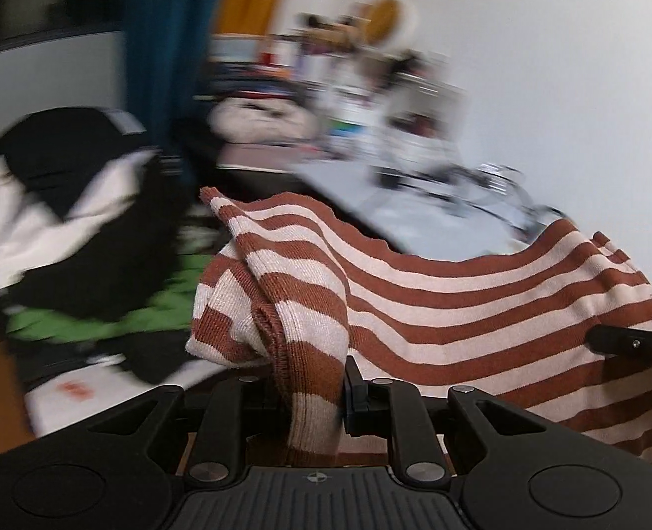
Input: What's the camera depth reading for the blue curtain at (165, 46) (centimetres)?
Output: The depth is 82.5 centimetres.
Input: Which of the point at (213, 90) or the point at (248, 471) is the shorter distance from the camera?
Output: The point at (248, 471), I think.
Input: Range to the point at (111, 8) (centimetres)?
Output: Estimated at 168.1 centimetres.
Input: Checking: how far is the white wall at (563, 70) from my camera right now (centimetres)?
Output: Looks like 64.9 centimetres.
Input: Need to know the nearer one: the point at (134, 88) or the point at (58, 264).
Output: The point at (58, 264) sits closer.
